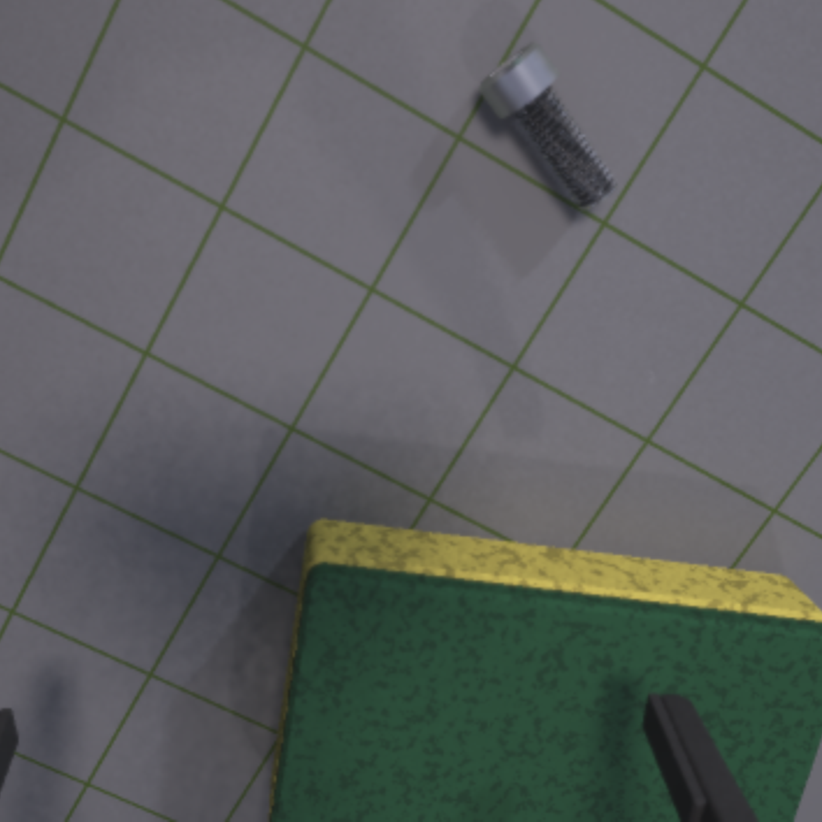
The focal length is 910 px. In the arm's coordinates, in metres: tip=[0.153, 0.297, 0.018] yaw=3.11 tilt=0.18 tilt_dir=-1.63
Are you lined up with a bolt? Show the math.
Bolt: pixel (549, 121)
Going straight down, the gripper lands at: (329, 653)
Offset right in the image ≈ 0.039 m
Offset up in the image ≈ 0.092 m
Image right, in the arm's axes = (cos(yaw), sin(yaw)) = (cos(3.11), sin(3.11)) = (-1.000, 0.032)
Image up, in the arm's axes = (-sin(yaw), cos(yaw)) = (-0.032, -1.000)
Move = offset right · image right + offset up · image up = 0.039 · (-1.000, 0.032) + 0.092 · (-0.032, -1.000) = (-0.042, -0.091) m
Goal = tip + move = (0.153, 0.297) + (-0.042, -0.091) = (0.111, 0.206) m
Distance to move = √((-0.042)² + (-0.091)²) = 0.100 m
Lined up (within 0.02 m)? 0.100 ≥ 0.02, so no
